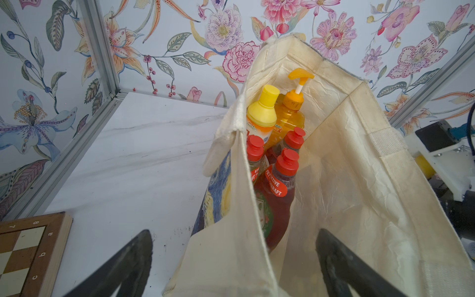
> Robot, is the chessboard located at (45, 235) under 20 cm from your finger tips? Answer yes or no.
No.
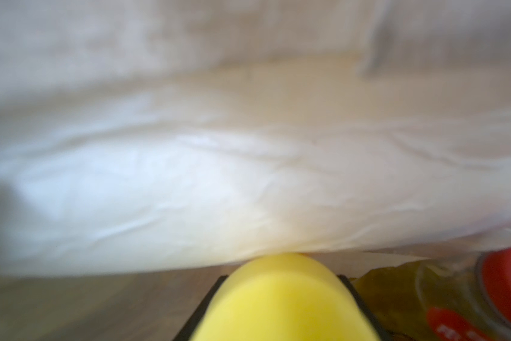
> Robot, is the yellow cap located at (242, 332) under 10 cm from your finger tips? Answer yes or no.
Yes.
